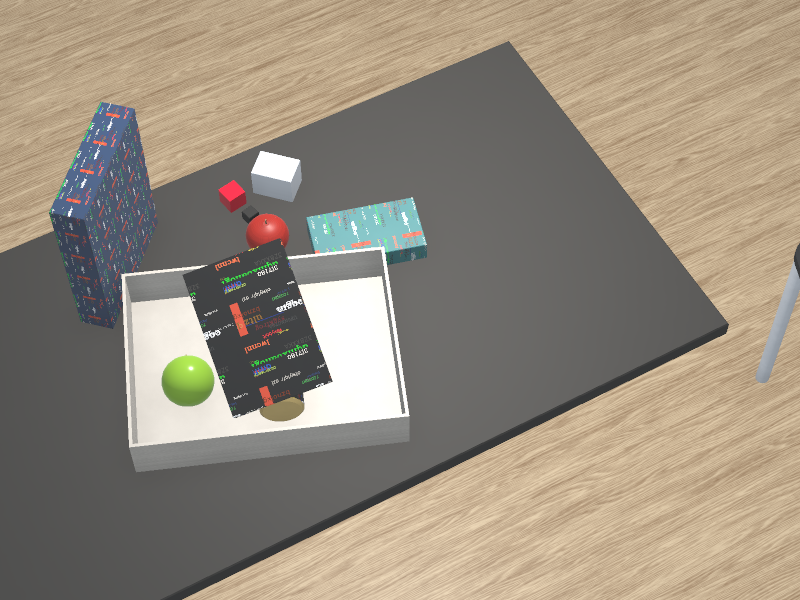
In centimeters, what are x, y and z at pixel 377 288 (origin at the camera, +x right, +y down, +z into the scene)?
(-3.5, -1.8, 263.5)

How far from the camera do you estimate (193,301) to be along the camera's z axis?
245.8 centimetres

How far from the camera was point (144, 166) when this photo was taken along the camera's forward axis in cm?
257.9

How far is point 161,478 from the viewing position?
8.056 ft

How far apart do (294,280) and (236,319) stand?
0.10 metres

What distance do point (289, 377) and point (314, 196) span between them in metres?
0.41

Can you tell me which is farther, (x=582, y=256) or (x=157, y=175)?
(x=157, y=175)

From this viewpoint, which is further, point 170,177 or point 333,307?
point 170,177

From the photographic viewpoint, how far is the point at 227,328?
245.0 cm

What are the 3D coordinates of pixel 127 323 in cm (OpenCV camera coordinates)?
(-40.5, 3.5, 252.1)

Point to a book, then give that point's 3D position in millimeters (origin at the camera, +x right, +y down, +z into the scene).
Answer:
(257,328), at (-206, 41, 2447)

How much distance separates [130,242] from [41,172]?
131.9 cm

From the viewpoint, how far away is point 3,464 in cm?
246.9

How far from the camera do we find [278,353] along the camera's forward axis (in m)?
2.44

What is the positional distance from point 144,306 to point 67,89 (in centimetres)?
149.2

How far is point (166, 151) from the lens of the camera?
3.87 meters

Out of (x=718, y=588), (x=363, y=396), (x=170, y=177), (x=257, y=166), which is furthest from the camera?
(x=170, y=177)

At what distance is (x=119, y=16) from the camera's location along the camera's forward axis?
409.6 centimetres
